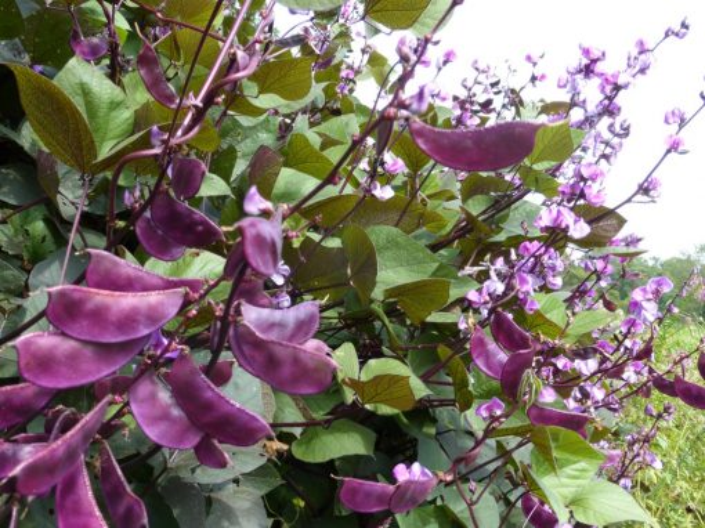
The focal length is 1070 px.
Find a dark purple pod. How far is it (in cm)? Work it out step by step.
Location: (111, 313)
Opposite edges: (47, 313), (180, 308)
Span in pixels = sqrt((180 - 47)^2 + (313 - 308)^2) = 133 px
Actual span: about 7.5 cm
Distance from the camera = focal length * actual span / span in pixels = 1070 * 7.5 / 133 = 60.3 cm
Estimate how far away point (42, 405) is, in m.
0.645
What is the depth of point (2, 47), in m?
1.047
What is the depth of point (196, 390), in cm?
62.3
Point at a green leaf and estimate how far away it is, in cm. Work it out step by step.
Location: (55, 119)
Opposite edges: (13, 64), (89, 170)
Span in pixels = sqrt((89 - 13)^2 + (170 - 64)^2) = 130 px
Actual span: about 9.8 cm
Distance from the camera = focal length * actual span / span in pixels = 1070 * 9.8 / 130 = 80.7 cm
